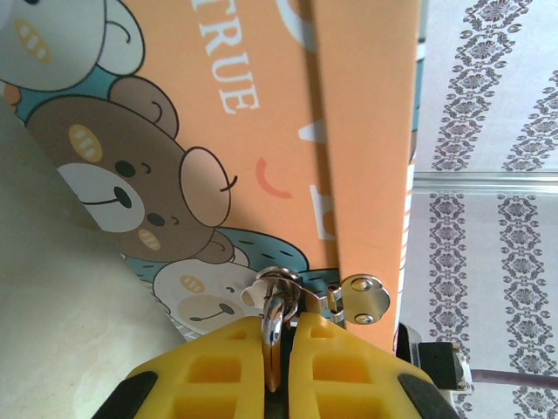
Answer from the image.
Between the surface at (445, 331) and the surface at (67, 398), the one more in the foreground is the surface at (67, 398).
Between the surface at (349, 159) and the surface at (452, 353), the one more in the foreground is the surface at (349, 159).
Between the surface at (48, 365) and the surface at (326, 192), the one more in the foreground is the surface at (326, 192).
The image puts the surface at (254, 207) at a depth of 7.3 cm.
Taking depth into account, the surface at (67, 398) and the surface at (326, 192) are 9.8 cm apart.
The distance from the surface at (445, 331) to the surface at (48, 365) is 71.9 cm.
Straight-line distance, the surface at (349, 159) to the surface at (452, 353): 17.0 cm.
